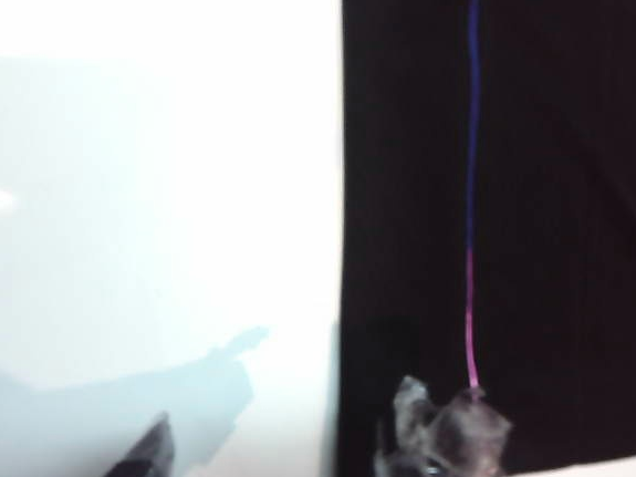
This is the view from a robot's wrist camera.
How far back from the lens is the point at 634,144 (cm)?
About 18.5 cm.

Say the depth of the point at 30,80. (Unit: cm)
10.7 cm from the camera.

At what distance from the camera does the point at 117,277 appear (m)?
0.117 m from the camera.

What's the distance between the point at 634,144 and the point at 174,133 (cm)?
Approximately 16.5 cm.

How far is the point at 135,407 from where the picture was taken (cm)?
It's 12.1 cm away.

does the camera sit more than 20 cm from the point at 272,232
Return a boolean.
false

